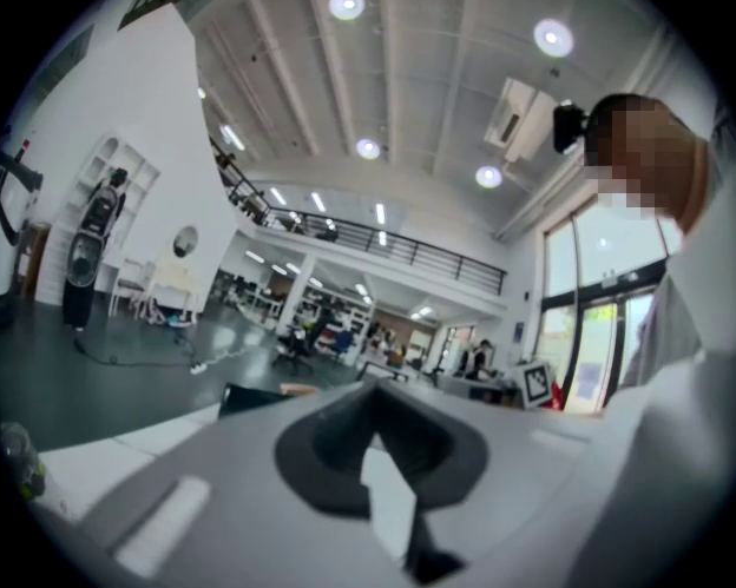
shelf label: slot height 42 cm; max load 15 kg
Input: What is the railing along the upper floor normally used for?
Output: Keeping people from falling
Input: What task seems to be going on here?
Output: It isn't clear what the task is, but someone beside the camera seems to be working at or near a table in a large workshop-like room.
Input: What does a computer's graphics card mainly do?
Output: It mainly produces the images that are shown on the screen.
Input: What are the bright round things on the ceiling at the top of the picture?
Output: They are ceiling lights.
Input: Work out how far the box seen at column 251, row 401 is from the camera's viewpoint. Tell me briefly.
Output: 1.3 feet, roughly.
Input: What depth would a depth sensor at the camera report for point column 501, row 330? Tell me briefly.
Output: It's about 11.5 feet away.
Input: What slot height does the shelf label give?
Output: The shelf label gives a slot height of 42 cm.
